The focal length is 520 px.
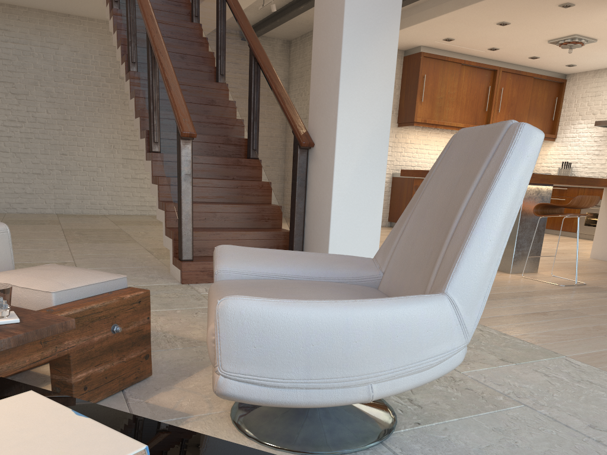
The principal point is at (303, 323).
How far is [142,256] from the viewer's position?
4.81m

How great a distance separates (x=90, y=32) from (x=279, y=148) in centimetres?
536

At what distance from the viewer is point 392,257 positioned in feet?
6.26

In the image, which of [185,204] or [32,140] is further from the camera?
[32,140]

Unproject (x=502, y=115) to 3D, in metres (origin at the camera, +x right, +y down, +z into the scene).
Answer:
(3.48, -3.64, 9.05)

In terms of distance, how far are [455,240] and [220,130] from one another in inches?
161

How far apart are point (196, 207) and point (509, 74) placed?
23.9 ft

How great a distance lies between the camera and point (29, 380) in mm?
1977

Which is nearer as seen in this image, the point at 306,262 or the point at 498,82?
the point at 306,262

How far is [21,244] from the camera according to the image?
16.7ft

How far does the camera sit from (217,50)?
212 inches

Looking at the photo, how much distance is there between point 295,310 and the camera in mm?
1209

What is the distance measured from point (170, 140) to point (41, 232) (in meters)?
2.93

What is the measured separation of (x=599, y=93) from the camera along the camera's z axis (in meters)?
8.92

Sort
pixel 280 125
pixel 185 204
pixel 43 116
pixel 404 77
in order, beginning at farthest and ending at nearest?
pixel 404 77
pixel 43 116
pixel 280 125
pixel 185 204

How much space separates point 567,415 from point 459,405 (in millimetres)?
397

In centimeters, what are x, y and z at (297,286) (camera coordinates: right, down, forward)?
(-2, -13, 184)

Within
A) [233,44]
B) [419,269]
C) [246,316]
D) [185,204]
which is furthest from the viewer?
[233,44]

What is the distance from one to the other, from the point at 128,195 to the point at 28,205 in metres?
1.50

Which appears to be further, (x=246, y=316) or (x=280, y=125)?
(x=280, y=125)

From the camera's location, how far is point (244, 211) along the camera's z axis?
4321mm

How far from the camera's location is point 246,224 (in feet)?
14.3

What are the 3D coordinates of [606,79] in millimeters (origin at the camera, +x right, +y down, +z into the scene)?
(5153, -4169, 8799)
